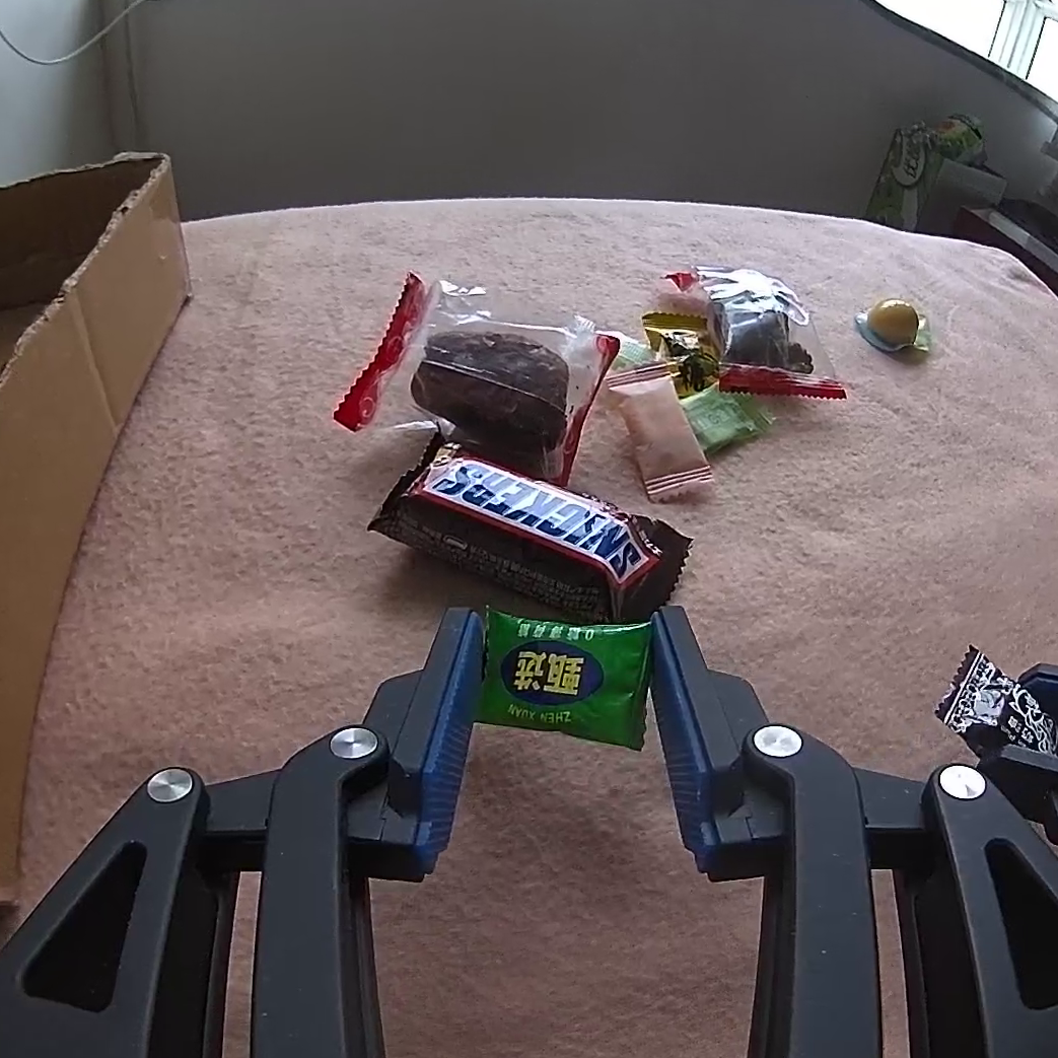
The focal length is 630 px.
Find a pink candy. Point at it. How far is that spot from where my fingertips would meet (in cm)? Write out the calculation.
Where the fingertips would meet: at (564, 627), depth ≈ 13.1 cm
Pink candy: at (663, 445), depth ≈ 19.2 cm
Ahead = object depth − fingertip depth = 19.2 − 13.1 = 6.1 cm
Right of the fingertips ≈ 3.1 cm
Down from the fingertips ≈ -4.1 cm
Distance = √(ahead² + right² + down²) = √(6.1² + 3.1² + (-4.1)²) = 8.0 cm
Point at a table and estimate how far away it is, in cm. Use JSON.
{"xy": [983, 501], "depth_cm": 20.6}
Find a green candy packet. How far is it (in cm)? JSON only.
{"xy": [562, 679], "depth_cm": 11.6}
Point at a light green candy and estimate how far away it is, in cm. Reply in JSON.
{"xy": [724, 420], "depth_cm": 20.8}
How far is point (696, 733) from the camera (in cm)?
8.2
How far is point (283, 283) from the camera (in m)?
0.238
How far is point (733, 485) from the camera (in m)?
0.195
